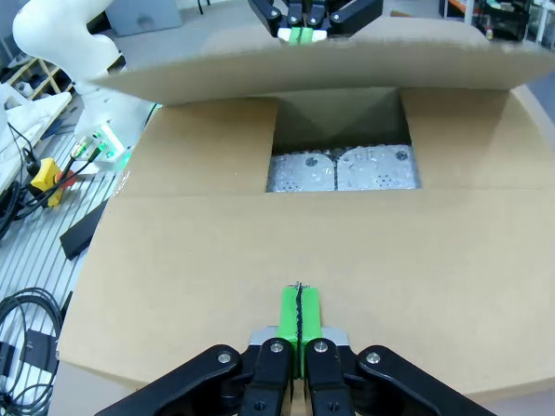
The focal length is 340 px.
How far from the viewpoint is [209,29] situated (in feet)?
9.439

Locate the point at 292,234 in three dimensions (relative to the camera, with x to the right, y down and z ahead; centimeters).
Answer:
(0.8, 1.4, 18.6)

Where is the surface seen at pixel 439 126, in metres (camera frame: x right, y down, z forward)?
(0.120, -0.062, 0.228)

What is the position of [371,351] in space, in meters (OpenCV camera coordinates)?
(0.029, 0.045, 0.096)

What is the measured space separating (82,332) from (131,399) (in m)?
0.128

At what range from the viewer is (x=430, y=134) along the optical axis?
0.733 feet

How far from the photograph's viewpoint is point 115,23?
3135 millimetres

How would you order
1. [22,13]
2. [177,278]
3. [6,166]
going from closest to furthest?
[177,278], [22,13], [6,166]

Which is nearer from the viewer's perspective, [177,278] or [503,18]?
[177,278]

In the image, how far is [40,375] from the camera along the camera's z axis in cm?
38.4

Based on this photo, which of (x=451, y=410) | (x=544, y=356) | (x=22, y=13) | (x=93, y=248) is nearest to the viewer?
(x=451, y=410)

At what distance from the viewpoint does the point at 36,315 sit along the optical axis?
46.1 centimetres

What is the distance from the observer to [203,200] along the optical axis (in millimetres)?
217

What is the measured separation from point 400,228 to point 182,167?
0.517 feet

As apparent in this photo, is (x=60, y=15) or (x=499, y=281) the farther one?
(x=60, y=15)

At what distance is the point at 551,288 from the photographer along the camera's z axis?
138 millimetres

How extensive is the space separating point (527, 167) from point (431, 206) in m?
0.089

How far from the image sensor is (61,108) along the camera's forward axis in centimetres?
81.4

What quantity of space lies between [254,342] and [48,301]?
51.0cm

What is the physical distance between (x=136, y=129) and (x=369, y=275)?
625mm

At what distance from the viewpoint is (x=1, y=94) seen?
66.0 centimetres

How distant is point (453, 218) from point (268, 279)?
0.366 feet

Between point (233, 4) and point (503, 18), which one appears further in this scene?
point (233, 4)
